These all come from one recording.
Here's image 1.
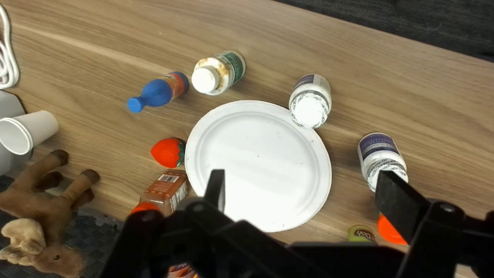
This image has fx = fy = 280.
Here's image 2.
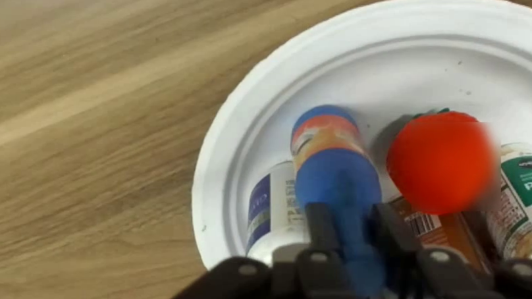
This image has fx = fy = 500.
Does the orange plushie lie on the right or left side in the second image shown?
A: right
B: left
A
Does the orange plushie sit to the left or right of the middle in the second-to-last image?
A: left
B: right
A
